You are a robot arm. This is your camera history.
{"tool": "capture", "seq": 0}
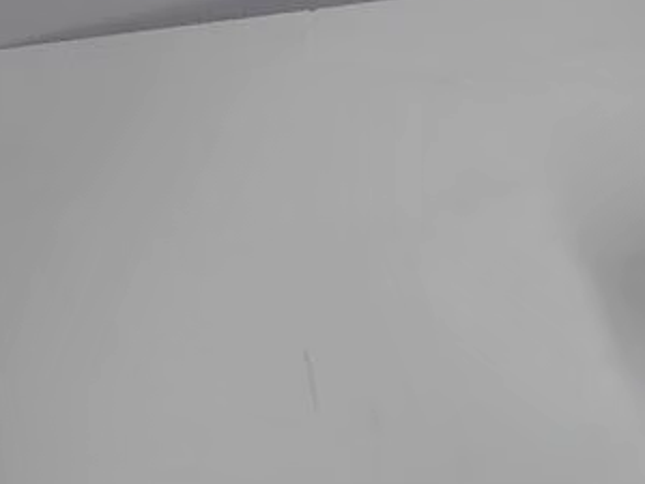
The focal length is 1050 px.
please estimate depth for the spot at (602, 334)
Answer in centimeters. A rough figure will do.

~48 cm

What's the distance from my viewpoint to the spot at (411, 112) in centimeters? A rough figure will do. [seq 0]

~62 cm

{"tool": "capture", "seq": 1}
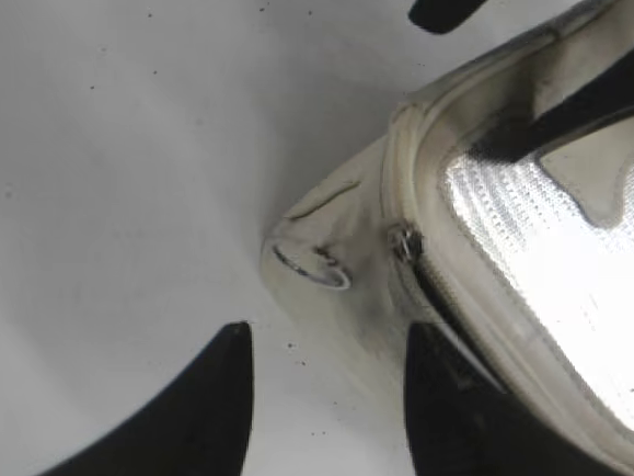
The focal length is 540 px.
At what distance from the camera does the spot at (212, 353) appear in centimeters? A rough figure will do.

~10 cm

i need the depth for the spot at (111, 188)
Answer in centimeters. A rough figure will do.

~28 cm

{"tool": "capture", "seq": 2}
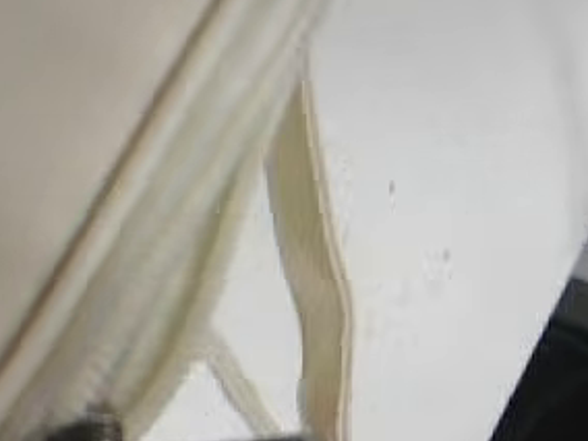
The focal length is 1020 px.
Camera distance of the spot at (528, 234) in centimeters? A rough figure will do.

~31 cm

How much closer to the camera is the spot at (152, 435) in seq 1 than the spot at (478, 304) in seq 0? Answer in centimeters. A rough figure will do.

43 cm

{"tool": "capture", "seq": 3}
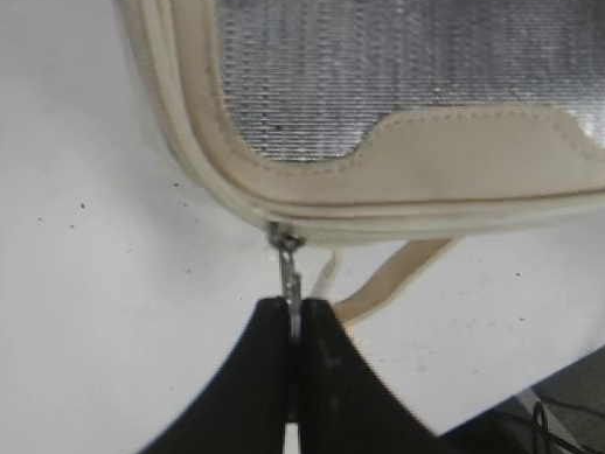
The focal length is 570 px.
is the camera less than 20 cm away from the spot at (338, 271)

nope

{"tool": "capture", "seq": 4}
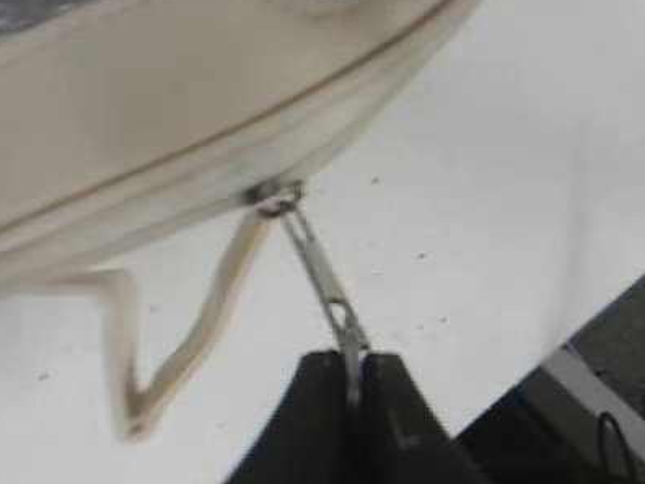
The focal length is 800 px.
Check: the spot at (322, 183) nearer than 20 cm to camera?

nope

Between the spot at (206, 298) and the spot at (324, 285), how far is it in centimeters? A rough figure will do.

~5 cm

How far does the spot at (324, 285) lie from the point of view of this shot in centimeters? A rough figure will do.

~31 cm

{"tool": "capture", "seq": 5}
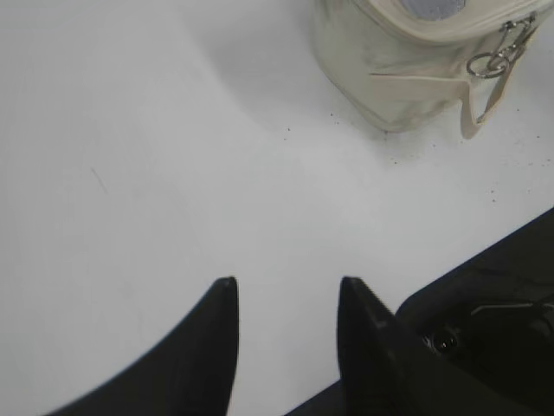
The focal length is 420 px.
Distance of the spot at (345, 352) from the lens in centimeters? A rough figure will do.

~11 cm

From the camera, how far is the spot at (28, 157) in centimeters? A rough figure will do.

~46 cm

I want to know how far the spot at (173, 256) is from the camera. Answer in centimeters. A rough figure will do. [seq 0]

~57 cm

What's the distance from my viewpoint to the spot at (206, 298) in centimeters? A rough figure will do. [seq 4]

~30 cm

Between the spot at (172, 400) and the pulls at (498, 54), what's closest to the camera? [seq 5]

the spot at (172, 400)

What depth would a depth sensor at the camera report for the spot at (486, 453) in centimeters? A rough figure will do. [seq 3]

~59 cm

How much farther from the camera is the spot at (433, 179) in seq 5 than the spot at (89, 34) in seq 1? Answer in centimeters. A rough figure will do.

13 cm

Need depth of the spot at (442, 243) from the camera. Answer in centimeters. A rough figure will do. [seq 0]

~54 cm

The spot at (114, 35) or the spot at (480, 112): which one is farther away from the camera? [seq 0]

the spot at (114, 35)

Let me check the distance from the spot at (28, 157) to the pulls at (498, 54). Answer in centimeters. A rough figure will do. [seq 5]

~46 cm

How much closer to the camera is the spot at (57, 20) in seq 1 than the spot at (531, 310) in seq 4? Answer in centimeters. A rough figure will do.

4 cm

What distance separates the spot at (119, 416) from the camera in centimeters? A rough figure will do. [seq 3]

~32 cm

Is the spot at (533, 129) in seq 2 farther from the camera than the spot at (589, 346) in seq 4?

nope

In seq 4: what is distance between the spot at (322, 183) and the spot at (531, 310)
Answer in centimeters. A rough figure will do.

~10 cm

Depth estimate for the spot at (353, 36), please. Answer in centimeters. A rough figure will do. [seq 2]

~30 cm

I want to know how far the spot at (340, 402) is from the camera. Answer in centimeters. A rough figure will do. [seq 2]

~29 cm

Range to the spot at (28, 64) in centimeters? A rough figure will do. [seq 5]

~49 cm

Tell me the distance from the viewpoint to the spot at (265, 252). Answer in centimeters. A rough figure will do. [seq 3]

~32 cm

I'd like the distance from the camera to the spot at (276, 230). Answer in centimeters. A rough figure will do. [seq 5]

~41 cm

